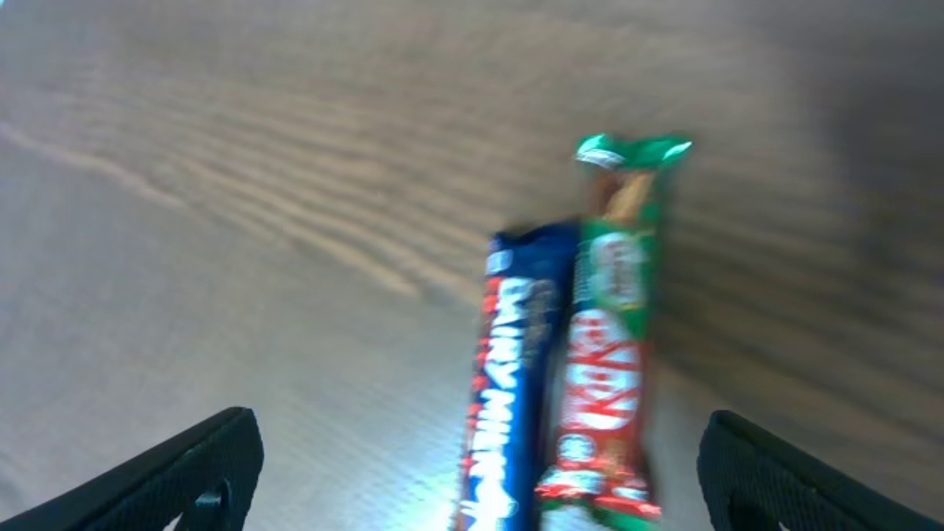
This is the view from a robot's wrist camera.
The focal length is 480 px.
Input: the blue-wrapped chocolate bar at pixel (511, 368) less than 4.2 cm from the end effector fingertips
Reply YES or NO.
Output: NO
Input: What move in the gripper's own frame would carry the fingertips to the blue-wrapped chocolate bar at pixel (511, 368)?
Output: 1.4 cm to the right / 3.7 cm down / 6.9 cm forward
